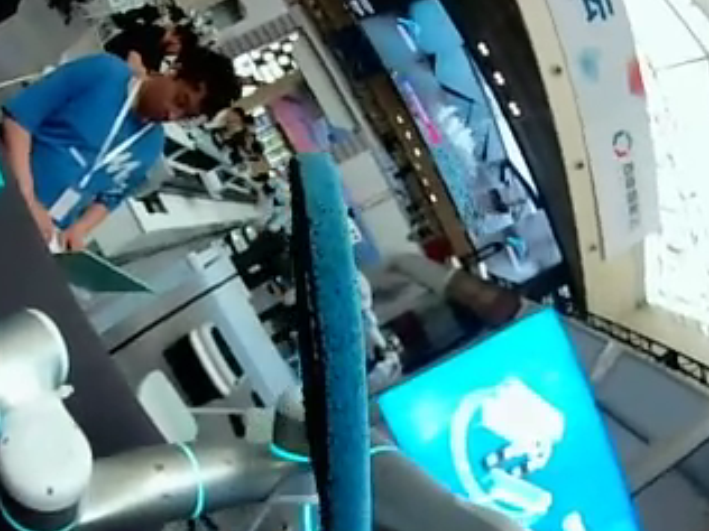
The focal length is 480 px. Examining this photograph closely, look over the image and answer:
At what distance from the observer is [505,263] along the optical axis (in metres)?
7.229

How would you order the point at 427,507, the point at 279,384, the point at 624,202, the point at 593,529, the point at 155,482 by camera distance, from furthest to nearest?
the point at 624,202 → the point at 279,384 → the point at 593,529 → the point at 155,482 → the point at 427,507

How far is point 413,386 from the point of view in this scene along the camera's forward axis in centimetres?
143.4

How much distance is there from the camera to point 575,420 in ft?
4.490

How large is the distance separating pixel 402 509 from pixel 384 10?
8.266 m

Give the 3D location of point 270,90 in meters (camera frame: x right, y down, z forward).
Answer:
(-1.348, -2.918, 7.367)

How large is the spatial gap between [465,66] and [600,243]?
11.828ft

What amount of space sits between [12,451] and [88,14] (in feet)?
20.007

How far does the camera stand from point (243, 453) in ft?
1.875

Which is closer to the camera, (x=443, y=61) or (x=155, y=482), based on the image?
(x=155, y=482)

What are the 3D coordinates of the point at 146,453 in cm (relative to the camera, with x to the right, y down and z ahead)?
(-24.6, 21.1, 48.5)

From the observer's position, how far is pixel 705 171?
5.499 m

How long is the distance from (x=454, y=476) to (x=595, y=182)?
680.1 cm

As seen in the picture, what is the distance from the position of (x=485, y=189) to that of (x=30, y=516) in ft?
24.702

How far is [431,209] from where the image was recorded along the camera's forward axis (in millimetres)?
7364

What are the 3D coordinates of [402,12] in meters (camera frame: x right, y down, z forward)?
(0.784, -4.354, 7.217)

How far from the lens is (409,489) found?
38.6 cm

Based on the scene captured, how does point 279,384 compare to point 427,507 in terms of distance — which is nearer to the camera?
point 427,507

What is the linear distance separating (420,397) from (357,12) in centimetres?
748.9

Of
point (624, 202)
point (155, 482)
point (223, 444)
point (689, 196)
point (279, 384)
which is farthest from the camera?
point (624, 202)

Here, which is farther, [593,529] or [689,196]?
[689,196]

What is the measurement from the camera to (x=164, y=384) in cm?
178.9

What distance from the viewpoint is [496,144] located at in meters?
7.310
